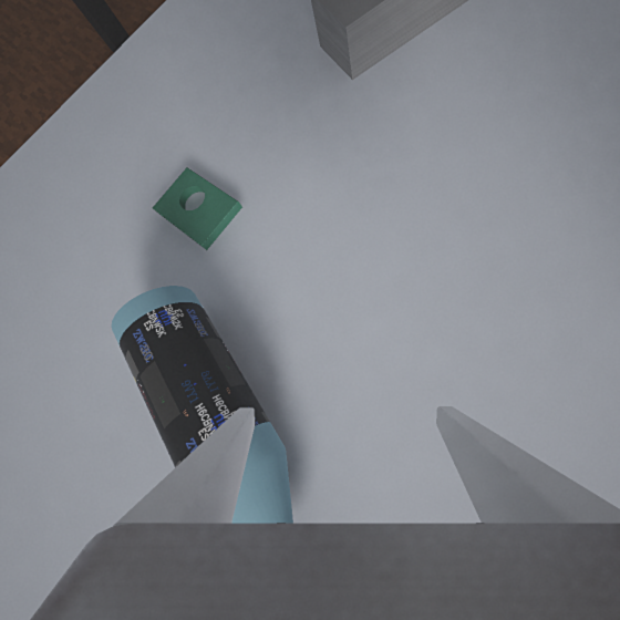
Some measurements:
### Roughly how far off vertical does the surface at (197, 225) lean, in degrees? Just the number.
90

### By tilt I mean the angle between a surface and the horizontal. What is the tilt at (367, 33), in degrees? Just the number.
90

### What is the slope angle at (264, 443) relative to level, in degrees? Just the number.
63

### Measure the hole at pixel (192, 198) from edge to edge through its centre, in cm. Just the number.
2.4

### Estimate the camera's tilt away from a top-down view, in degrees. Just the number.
20

